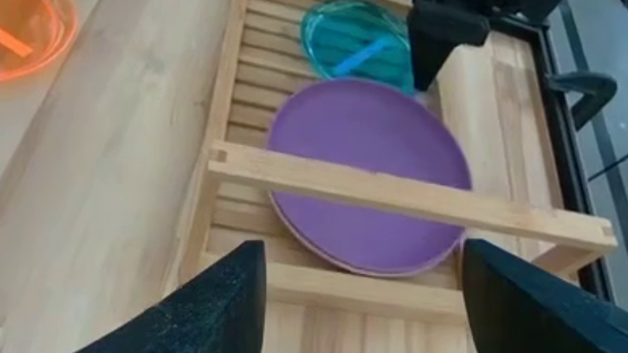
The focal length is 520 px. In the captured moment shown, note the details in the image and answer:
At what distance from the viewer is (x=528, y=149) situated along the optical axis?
60.4cm

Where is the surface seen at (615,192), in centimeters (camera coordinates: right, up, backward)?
(118.1, -6.3, -203.1)

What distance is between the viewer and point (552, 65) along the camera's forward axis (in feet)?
2.24

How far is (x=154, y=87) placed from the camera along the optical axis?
493 mm

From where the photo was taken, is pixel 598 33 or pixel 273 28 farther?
pixel 598 33

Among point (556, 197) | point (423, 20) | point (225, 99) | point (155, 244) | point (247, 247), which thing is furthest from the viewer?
point (556, 197)

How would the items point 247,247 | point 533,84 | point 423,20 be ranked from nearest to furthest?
1. point 247,247
2. point 423,20
3. point 533,84

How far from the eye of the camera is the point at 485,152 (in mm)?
579

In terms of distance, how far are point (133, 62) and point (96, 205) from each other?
159mm

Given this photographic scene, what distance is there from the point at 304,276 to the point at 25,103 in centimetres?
27.7

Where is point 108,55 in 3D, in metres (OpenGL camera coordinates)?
(-0.194, 0.115, -0.498)

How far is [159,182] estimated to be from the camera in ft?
1.45

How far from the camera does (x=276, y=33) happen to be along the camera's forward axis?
1.887 ft

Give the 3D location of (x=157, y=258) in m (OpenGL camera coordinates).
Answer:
(-0.121, -0.063, -0.407)

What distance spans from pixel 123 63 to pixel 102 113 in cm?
6.3

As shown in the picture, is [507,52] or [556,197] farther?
[507,52]

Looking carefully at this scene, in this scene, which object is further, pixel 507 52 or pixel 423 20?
pixel 507 52

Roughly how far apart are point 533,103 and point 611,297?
257 millimetres

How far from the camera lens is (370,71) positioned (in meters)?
0.58

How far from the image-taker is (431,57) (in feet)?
1.45

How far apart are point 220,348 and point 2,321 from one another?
34.9cm

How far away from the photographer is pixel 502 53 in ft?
2.26

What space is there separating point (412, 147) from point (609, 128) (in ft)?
7.04
